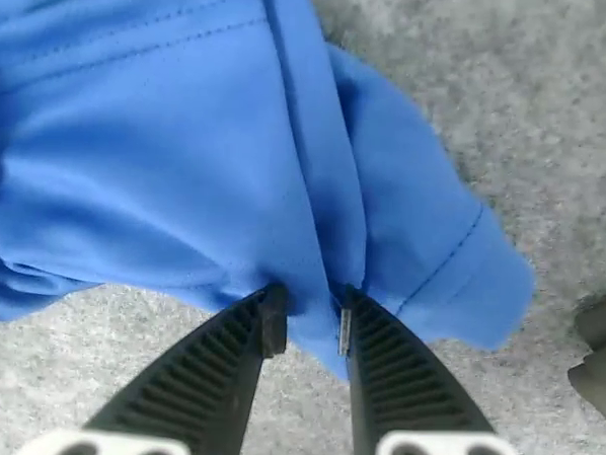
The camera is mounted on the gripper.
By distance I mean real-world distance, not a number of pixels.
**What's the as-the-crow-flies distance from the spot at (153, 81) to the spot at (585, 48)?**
About 0.117 m.

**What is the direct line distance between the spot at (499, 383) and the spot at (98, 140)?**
About 0.168 m.

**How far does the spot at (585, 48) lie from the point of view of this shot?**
About 0.125 m.

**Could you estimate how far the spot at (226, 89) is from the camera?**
About 0.113 m.

